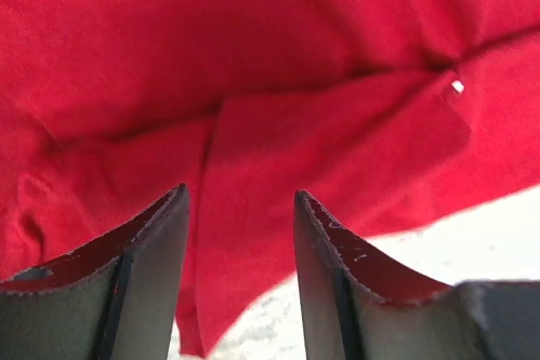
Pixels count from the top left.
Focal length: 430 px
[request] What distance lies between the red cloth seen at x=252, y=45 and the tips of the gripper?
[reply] Approx. 6.2 cm
